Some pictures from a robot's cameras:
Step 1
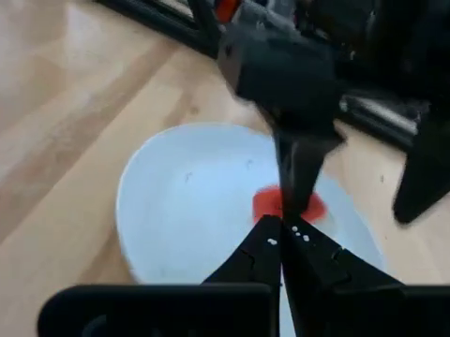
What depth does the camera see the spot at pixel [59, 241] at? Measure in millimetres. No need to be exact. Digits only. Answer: 160
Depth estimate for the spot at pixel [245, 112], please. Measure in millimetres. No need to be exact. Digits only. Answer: 343
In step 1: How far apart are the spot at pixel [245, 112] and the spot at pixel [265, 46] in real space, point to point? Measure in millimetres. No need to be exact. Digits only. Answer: 245
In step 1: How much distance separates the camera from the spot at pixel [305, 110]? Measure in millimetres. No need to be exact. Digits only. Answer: 113
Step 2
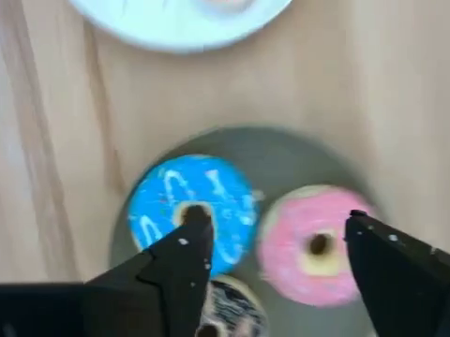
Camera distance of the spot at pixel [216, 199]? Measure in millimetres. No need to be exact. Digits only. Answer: 181
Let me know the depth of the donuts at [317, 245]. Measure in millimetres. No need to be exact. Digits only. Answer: 183
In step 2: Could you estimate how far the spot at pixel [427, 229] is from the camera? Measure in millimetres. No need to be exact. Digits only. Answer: 205
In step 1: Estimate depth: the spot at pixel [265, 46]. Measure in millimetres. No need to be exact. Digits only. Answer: 100
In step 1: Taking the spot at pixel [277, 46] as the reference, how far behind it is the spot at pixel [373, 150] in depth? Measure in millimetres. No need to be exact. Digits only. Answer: 310
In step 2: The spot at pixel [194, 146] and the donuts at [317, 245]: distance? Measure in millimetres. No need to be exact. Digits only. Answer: 103
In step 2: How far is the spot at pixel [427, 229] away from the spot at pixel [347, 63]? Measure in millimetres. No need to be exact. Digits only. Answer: 132
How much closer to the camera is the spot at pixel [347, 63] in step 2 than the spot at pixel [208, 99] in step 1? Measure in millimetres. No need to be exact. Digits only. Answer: 133
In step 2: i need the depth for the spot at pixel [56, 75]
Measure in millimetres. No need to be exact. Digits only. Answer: 215
